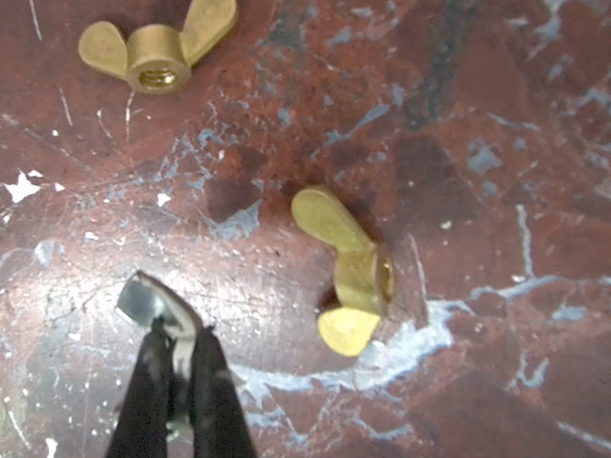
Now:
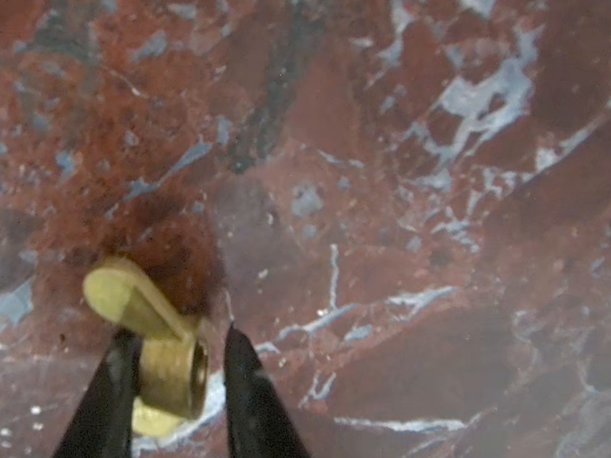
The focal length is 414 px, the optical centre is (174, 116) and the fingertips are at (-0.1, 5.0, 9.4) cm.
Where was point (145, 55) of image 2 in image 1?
[336, 43]
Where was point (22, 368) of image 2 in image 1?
[248, 273]
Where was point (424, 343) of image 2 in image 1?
out of view
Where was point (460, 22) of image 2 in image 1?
out of view
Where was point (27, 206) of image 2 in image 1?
[259, 146]
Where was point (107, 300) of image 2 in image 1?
[309, 216]
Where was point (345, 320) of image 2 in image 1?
[548, 293]
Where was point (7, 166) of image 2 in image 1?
[248, 118]
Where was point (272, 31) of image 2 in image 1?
[432, 19]
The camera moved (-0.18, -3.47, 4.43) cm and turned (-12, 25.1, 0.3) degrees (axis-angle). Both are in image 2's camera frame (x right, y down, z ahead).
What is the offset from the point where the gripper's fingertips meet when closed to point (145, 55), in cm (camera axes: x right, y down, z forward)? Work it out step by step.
Same point in image 1: (336, 43)
Lens distortion: small
With the camera's turn undone = (336, 43) rotated by (12, -25.1, -0.3) degrees = (149, -44)
Disparity in y = -44 - 55 = -99 px
Pixels from centre = -44 - 116 = -160 px
Depth = (focal length · move down - pixels from centre · move ahead) / disparity = (414 · (-3.47) - (-160) · 4.43) / (-99) = (-1436.58 - (-708.8)) / (-99) = -727.78 / (-99) = 7.4 cm
Right of the camera = (x - centre x) · depth / focal length = (145 - 174) · 7.4 / 414 = -0.5 cm
Down from the camera = (y - centre y) · depth / focal length = (55 - 116) · 7.4 / 414 = -1.1 cm
From the fingertips = (right, down, depth) - fingertips = (-0.5, -1.1, 7.4) - (-0.1, 5.0, 9.4) = (-0.4, -6.1, -2.0) cm
Between the fingers? no
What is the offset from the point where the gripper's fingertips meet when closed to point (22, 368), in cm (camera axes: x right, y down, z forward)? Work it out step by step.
Same point in image 1: (248, 273)
Lens distortion: small
With the camera's turn undone = (248, 273) rotated by (12, -25.1, -0.3) degrees = (64, 181)
Disparity in y = 181 - 368 = -187 px
Pixels from centre = 181 - 116 = 65 px
Depth = (focal length · move down - pixels from centre · move ahead) / disparity = (414 · (-3.47) - 65 · 4.43) / (-187) = (-1436.58 - 287.95) / (-187) = -1724.53 / (-187) = 9.2 cm
Right of the camera ≈ -3.4 cm
Down from the camera ≈ 5.3 cm
From the fingertips = (right, down, depth) - fingertips = (-3.4, 5.3, 9.2) - (-0.1, 5.0, 9.4) = (-3.3, 0.3, -0.2) cm
Between the fingers? maybe
